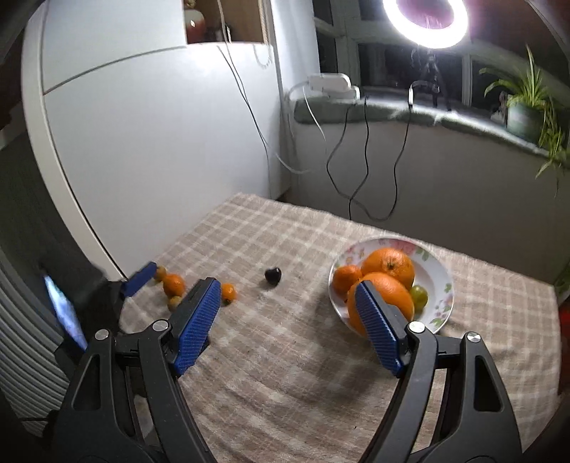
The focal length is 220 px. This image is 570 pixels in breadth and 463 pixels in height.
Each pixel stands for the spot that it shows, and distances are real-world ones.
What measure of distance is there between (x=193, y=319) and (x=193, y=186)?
44.2 cm

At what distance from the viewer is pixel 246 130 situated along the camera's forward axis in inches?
21.73

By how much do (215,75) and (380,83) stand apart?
3.568 ft

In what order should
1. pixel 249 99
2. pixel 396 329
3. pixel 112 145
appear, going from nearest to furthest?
pixel 396 329
pixel 112 145
pixel 249 99

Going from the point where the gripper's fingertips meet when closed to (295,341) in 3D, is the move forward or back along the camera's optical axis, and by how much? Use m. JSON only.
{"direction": "forward", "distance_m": 0.113}

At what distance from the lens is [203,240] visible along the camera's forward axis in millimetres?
419

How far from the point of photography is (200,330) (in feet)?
0.265

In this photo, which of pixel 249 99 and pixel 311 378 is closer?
pixel 311 378

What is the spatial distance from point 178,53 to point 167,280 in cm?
44.4

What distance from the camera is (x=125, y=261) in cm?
35.4

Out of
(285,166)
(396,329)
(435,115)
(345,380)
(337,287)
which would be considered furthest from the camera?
(285,166)

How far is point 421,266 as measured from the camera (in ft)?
0.917

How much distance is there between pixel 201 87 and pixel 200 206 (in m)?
0.282

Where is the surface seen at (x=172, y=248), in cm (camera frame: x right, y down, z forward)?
(-23.5, 4.8, 41.0)

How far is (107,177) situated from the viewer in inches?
11.24

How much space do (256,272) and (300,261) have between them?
7.2 cm

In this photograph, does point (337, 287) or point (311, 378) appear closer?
point (311, 378)

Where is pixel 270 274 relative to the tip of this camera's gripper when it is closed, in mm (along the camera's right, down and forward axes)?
(-24, 36, 187)

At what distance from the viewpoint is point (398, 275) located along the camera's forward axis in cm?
23.2

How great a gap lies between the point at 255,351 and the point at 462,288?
12.51 inches

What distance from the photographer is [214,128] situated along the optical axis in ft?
1.521

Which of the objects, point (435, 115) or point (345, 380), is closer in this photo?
point (345, 380)

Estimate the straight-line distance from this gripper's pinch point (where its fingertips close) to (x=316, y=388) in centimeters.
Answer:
15.7

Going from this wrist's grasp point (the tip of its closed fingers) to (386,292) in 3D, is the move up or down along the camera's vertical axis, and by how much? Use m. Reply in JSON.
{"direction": "down", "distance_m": 0.027}

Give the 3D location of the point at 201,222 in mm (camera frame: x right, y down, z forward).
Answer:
(-192, -5, 469)

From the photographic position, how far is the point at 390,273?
235mm

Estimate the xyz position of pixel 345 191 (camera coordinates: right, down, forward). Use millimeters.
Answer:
(185, -105, 670)
